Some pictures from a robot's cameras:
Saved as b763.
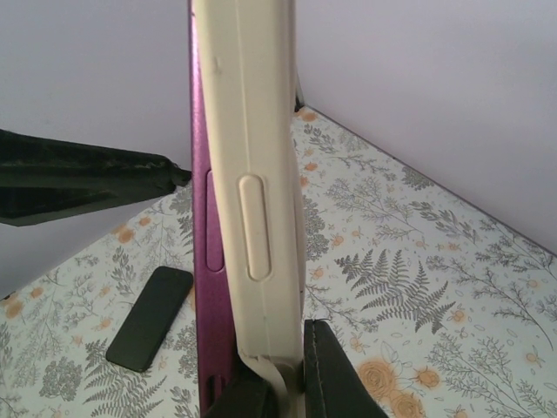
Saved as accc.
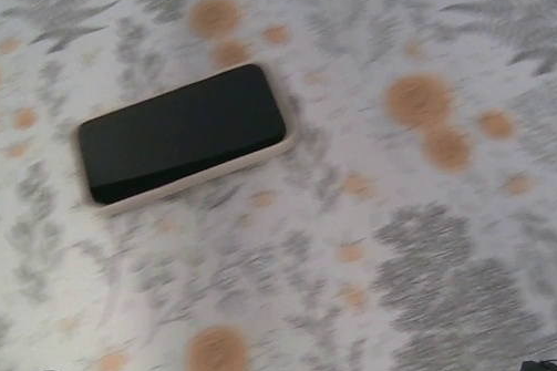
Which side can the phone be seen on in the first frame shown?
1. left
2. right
1
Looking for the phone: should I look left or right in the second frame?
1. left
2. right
1
